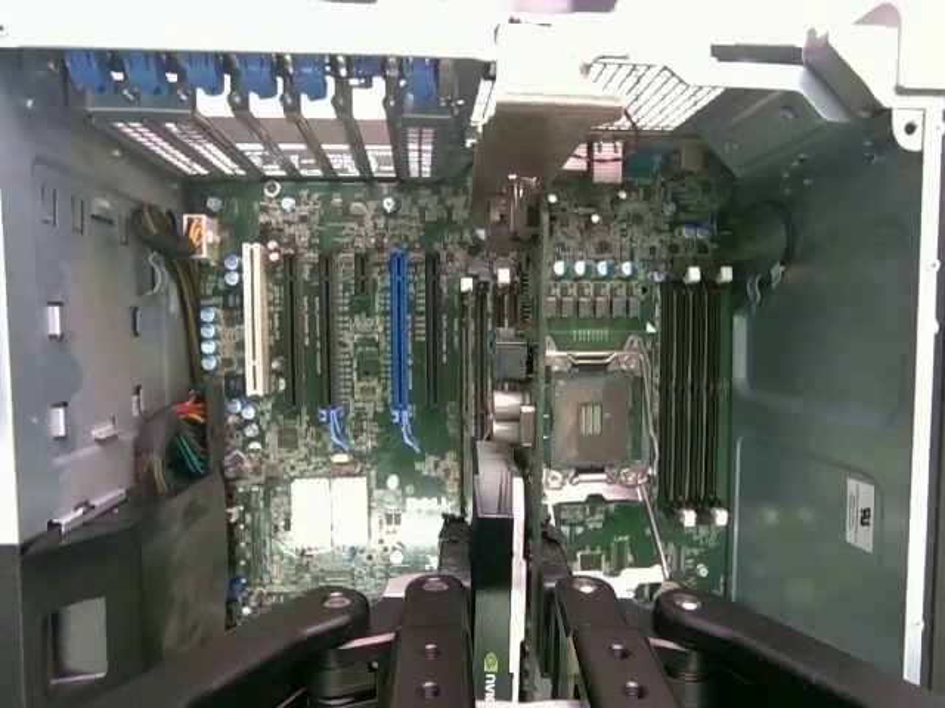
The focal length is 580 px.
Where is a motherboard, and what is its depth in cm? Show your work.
Location: (365, 320)
Endpoints: (225, 402), (659, 388)
Apparent span = √((659 − 225)² + (402 − 388)²) = 434 px
Real span ≈ 26.0 cm
Distance from the camera = focal length × real span ÷ apparent span = 580 × 26.0 ÷ 434 = 34.7 cm
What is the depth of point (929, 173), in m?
0.212
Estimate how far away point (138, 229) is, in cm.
27.1
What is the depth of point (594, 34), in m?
0.197
